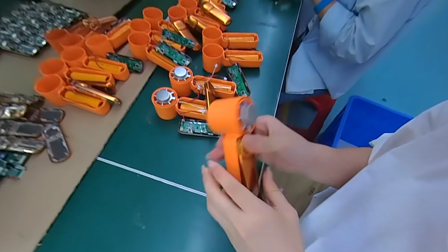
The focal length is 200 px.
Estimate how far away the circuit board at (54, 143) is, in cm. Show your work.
Edges: (46, 123), (62, 162)
Real size ≈ 7.2 cm
Size in pixels = √((62 - 46)² + (162 - 123)²) = 42 px
Distance = focal length × real size / size in pixels = 200 × 7.2 / 42 = 34.3 cm
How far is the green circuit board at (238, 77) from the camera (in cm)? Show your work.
Edges: (233, 64), (247, 96)
Real size ≈ 7.3 cm
Size in pixels = √((247 - 233)² + (96 - 64)²) = 35 px
Distance = focal length × real size / size in pixels = 200 × 7.3 / 35 = 41.7 cm
